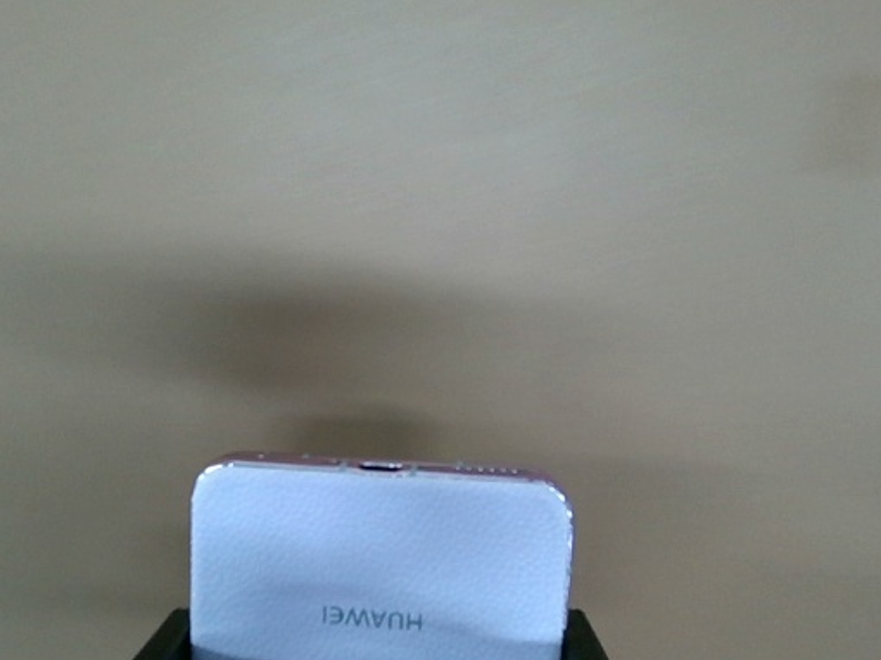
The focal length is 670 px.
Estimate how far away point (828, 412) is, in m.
0.225
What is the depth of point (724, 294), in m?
0.213
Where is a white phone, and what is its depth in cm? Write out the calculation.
Pixel: (382, 600)
Edge pixels: (192, 619), (565, 619)
Size in pixels = 565 - 192 = 373 px
True size ~ 7.2 cm
Depth = focal length * true size / size in pixels = 670 * 7.2 / 373 = 12.9 cm
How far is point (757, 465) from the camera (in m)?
0.229
